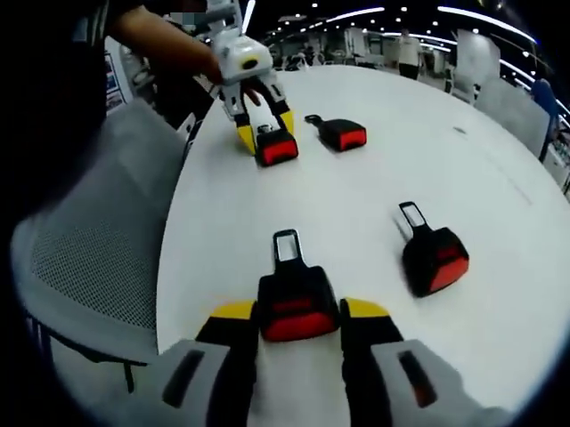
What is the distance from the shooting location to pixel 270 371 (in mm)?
95

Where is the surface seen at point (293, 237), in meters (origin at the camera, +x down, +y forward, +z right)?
(0.017, 0.164, 0.002)

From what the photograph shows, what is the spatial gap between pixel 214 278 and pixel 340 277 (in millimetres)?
106

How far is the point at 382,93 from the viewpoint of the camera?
1.503 ft

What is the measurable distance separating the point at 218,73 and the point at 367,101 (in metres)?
0.37

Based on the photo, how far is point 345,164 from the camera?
223mm

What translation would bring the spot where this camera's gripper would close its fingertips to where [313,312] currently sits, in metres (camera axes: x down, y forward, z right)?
(-0.006, -0.026, 0.008)

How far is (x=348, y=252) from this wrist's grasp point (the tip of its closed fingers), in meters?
0.06

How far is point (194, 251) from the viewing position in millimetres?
170

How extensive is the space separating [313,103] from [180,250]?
1.440ft

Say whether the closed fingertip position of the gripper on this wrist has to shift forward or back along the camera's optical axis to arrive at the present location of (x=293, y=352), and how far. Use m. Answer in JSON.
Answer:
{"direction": "back", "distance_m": 0.023}

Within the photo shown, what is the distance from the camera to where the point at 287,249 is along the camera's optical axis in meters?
0.16

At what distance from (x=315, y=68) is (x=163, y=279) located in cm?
167.1

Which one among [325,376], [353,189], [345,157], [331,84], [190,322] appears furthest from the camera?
[331,84]

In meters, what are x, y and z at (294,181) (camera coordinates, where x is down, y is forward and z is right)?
(-0.043, 0.214, 0.003)

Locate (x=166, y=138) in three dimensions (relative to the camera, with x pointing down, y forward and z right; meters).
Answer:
(-0.164, 0.299, -0.257)

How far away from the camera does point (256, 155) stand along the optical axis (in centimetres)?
26.8

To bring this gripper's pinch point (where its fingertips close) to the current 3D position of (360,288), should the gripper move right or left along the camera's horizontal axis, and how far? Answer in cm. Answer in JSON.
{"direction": "right", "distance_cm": 4.7}

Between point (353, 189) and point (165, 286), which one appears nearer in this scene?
point (165, 286)

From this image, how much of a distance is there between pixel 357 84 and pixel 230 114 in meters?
0.61

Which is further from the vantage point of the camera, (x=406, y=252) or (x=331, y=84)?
(x=331, y=84)

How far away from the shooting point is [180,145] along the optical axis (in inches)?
13.26

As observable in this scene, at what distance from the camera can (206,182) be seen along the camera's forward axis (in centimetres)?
24.6

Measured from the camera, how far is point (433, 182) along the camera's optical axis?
18.1cm

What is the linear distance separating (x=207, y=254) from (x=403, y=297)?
173mm

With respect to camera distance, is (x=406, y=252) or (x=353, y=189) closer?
(x=406, y=252)

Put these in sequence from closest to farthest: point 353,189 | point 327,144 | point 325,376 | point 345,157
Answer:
point 325,376, point 353,189, point 345,157, point 327,144
